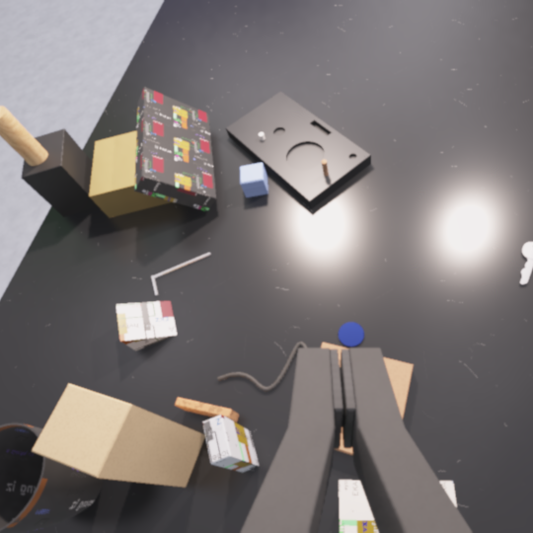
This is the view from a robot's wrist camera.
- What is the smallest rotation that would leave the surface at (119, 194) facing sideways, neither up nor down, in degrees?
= 1
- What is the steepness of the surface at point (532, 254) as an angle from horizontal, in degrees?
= 2
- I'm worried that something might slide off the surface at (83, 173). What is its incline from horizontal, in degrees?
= 90
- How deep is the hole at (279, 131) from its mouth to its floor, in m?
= 0.004
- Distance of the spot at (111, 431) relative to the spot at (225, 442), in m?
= 0.074
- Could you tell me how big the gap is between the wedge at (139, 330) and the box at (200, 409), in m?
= 0.070
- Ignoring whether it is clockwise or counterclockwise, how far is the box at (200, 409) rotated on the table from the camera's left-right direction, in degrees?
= 16
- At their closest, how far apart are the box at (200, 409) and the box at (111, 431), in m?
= 0.014
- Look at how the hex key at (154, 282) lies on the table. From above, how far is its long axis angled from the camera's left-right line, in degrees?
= 19
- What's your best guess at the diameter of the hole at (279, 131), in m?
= 0.015
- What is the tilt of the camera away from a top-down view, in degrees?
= 33
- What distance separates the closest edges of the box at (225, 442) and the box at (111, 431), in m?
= 0.026
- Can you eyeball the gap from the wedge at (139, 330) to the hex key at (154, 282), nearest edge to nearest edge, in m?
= 0.012
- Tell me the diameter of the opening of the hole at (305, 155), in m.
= 0.045
